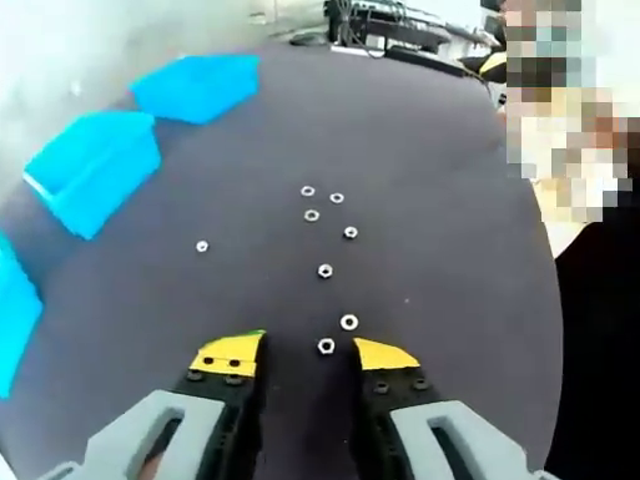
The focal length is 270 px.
Along the viewing direction, how far away is the dark desk seen at (429, 160)? (Unit: centimeters) Number only.

24.5

In three-dimensional space, how far apart are the point at (379, 385) and the dark desk seen at (429, 160)? (Unit: centimeters) Number only.

23.0

Okay, the point at (379, 385) versus the point at (201, 303): which one's closer to the camera?

point at (379, 385)

Which lies at a shorter distance from the camera: the point at (474, 186) or the point at (141, 115)?

point at (141, 115)

hey which is further back, the point at (132, 392) or the point at (343, 237)

point at (343, 237)

Distance between the point at (132, 392) and the point at (343, 237) please
(Unit: centimeters) Number only.

17.2

